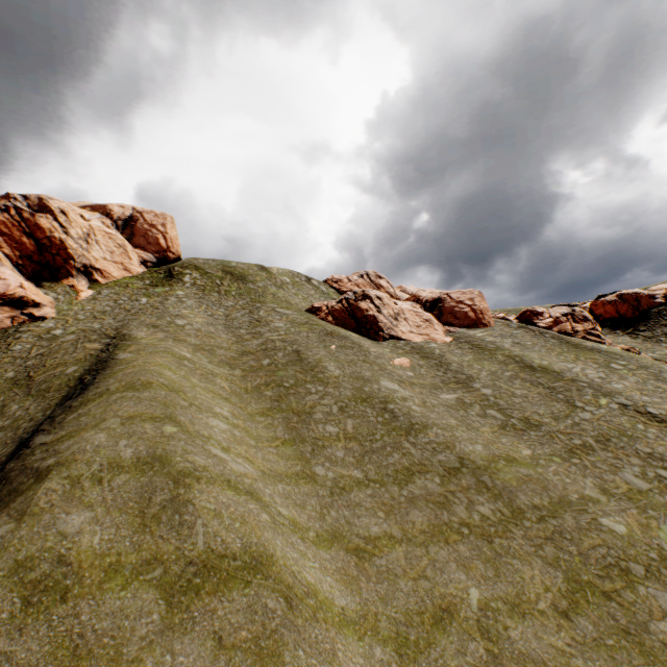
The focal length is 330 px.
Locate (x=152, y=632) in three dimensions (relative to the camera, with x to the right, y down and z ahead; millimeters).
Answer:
(-4460, 7365, 8227)

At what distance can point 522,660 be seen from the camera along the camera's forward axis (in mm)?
10766

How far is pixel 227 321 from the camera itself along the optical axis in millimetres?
38000

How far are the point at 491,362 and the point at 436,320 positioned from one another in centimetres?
1143

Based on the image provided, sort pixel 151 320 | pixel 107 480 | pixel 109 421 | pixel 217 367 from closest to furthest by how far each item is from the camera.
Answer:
1. pixel 107 480
2. pixel 109 421
3. pixel 217 367
4. pixel 151 320

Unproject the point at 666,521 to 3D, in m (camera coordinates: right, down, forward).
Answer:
(16.35, 9.24, 16.38)

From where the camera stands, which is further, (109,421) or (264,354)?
(264,354)

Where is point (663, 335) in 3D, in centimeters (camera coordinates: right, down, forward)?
(4460, 21, 4509)

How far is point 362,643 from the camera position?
1029 centimetres

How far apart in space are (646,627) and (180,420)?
2000cm

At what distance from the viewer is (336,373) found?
27562 mm

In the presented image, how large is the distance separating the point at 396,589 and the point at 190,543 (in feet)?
25.2

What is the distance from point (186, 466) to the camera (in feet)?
40.9

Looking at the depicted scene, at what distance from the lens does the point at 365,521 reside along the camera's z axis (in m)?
15.0

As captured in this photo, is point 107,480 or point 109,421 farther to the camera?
point 109,421

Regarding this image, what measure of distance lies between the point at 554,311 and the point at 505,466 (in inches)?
1540

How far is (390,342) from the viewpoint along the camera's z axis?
3888 cm

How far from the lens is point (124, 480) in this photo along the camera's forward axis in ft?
37.7

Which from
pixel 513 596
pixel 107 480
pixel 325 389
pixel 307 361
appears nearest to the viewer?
pixel 107 480

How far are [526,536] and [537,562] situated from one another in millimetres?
1156

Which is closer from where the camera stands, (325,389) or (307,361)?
(325,389)

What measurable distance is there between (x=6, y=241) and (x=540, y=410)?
54045 mm

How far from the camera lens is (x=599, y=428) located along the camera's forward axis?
23234 mm
